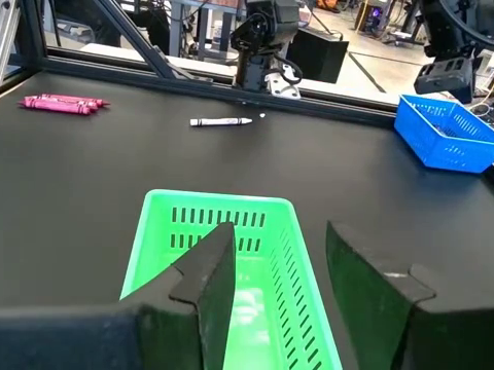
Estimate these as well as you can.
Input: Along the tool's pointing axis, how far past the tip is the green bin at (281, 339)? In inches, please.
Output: Looks like 3.1 inches.
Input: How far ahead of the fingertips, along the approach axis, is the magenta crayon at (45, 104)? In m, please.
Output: About 0.351 metres.
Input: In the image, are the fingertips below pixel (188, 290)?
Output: No.
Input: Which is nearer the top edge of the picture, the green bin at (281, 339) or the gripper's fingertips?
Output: The gripper's fingertips are nearer the top of the picture than the green bin at (281, 339).
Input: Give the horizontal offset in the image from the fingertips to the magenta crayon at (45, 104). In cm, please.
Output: Best guess: 27.9 centimetres left.
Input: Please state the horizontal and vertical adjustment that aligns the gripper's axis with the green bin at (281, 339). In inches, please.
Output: It's 0.4 inches right and 4.7 inches down in the gripper's frame.
